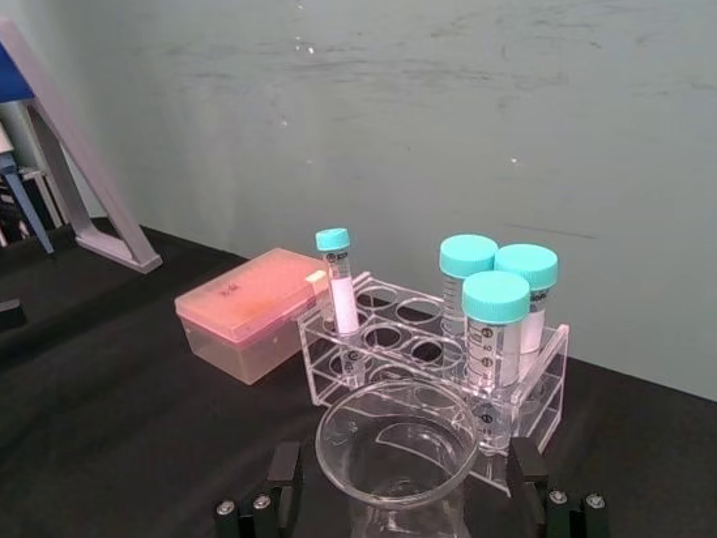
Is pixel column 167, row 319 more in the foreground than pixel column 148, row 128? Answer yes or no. Yes
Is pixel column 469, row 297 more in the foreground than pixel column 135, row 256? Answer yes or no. Yes
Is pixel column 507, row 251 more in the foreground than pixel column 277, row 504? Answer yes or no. No
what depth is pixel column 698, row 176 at It's 52.7 cm away.
